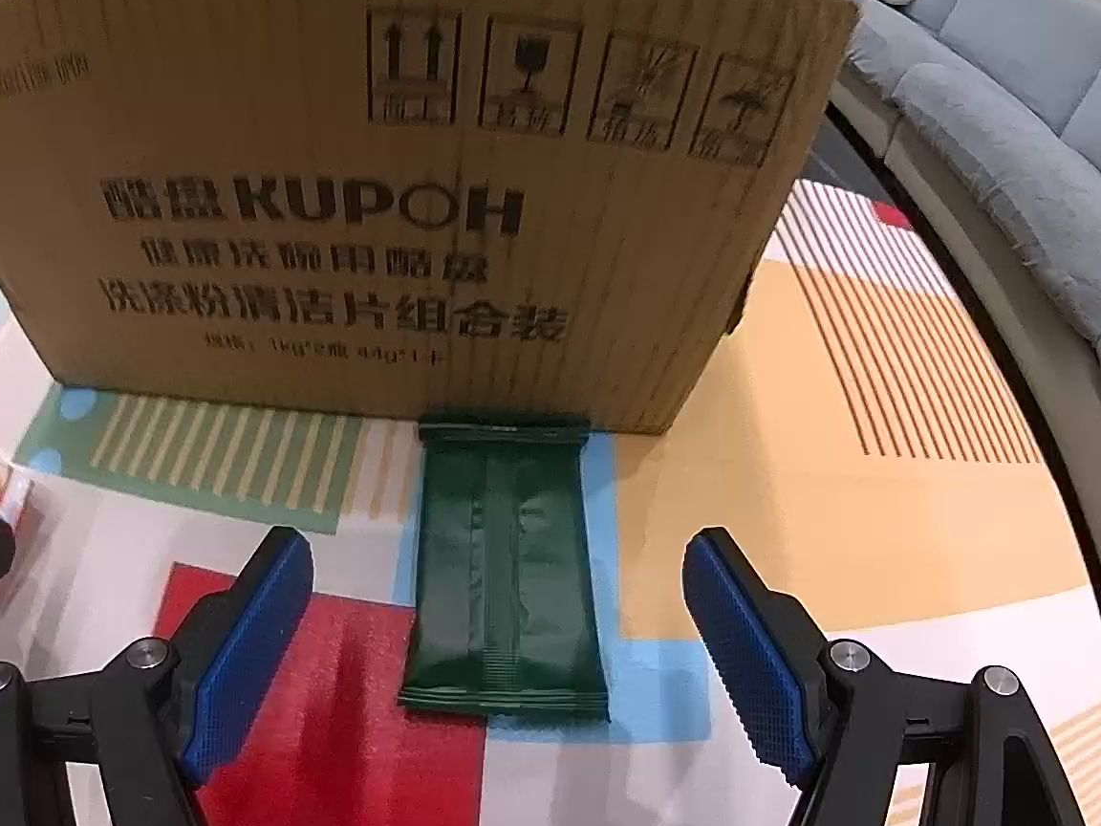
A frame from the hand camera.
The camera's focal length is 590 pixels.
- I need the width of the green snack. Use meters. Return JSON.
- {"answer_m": 0.05}
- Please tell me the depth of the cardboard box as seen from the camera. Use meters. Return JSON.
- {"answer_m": 0.11}
